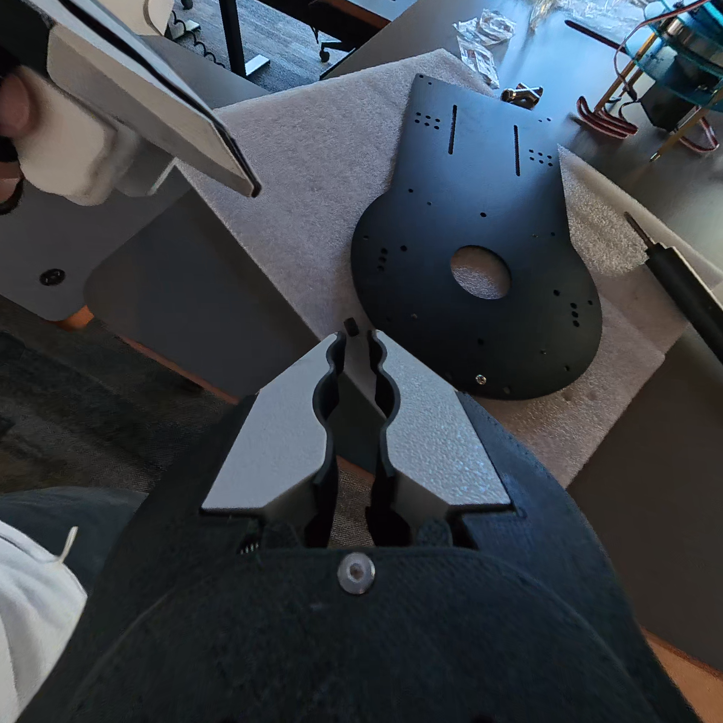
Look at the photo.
Can you measure the flat black metal plate @ (469,234) to the grey foam sheet @ (313,137)? Measure in mm. Use a full sentence. The distance of the flat black metal plate @ (469,234) from the grey foam sheet @ (313,137) is about 129 mm.
Report the depth value at the flat black metal plate @ (469,234). Measure in mm. Use a full sentence. In this image, the depth of the flat black metal plate @ (469,234) is roughly 195 mm.
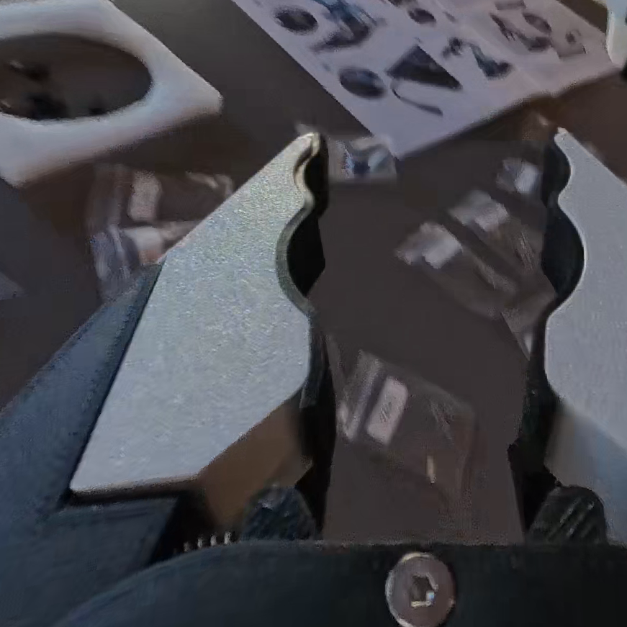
Can you measure the open printed booklet @ (391,27) to the white foam block @ (39,72)? Measure in mm. Use a full sentence. The distance of the open printed booklet @ (391,27) from the white foam block @ (39,72) is about 256 mm.
Report the depth value at the open printed booklet @ (391,27). Measure in mm. Use a full sentence. In this image, the depth of the open printed booklet @ (391,27) is roughly 440 mm.
